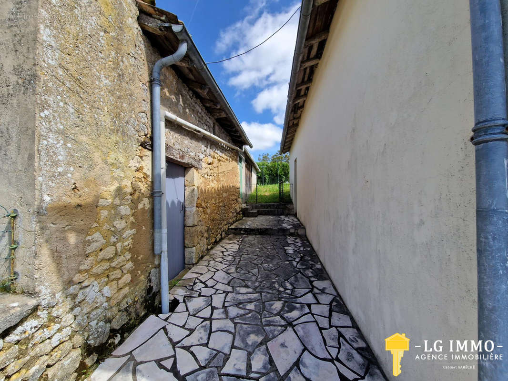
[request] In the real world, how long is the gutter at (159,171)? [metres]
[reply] 3.16 m
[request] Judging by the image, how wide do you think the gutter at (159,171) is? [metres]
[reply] 0.11 m
